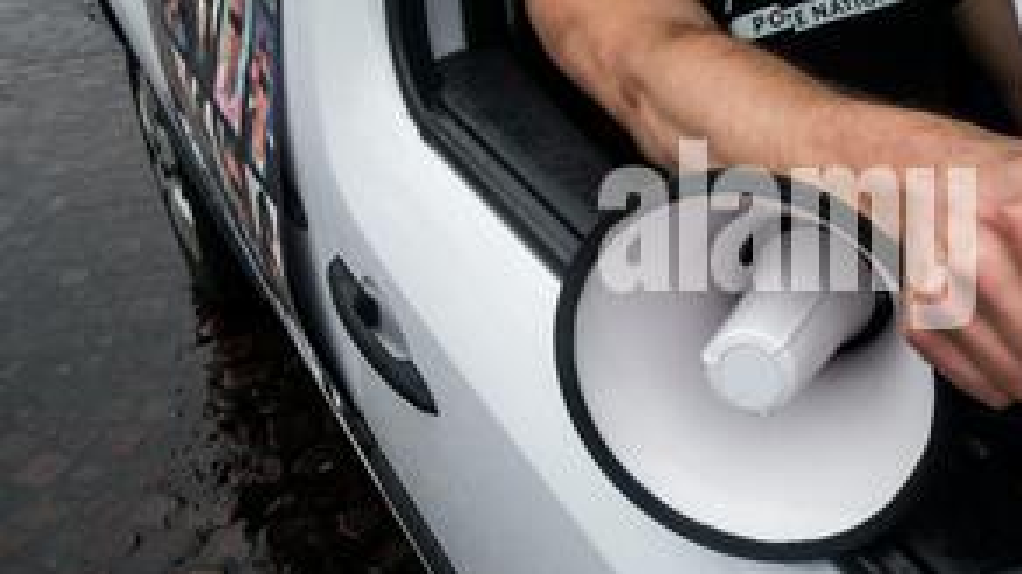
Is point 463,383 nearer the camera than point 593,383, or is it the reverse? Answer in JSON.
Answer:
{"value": "point 593,383"}
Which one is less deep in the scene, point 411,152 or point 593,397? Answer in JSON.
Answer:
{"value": "point 593,397"}
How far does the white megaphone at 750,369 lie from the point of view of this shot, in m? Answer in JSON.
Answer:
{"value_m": 1.36}
